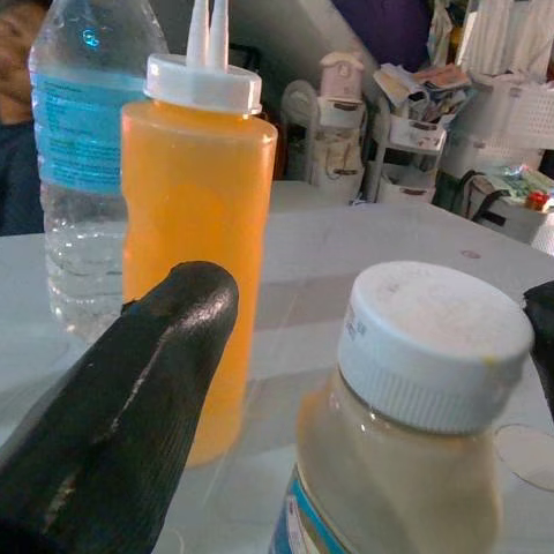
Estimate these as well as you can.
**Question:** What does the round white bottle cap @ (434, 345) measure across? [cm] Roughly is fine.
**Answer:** Roughly 3 centimetres

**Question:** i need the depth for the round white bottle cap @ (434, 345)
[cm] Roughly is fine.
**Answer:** Roughly 8 centimetres

